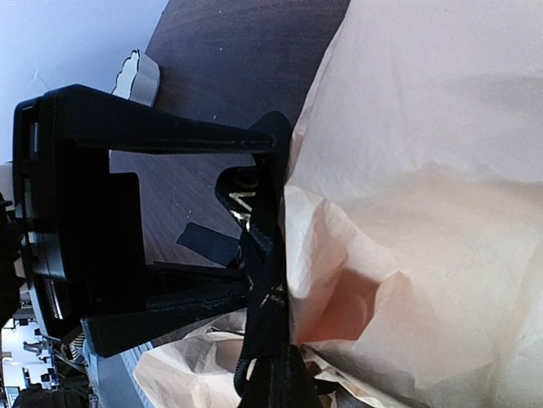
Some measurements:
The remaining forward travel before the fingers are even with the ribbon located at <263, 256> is 24 mm.
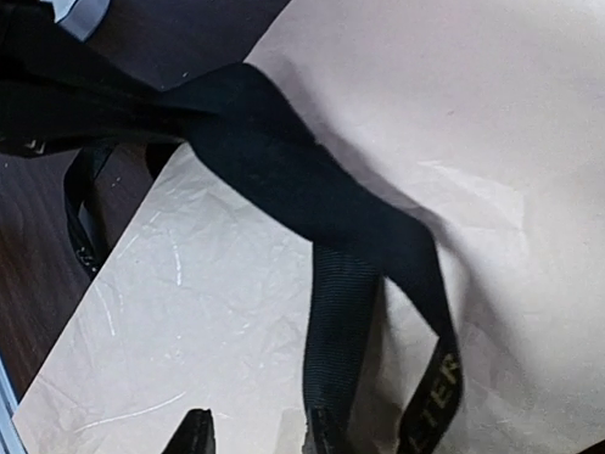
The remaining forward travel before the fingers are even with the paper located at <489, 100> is 64 mm.
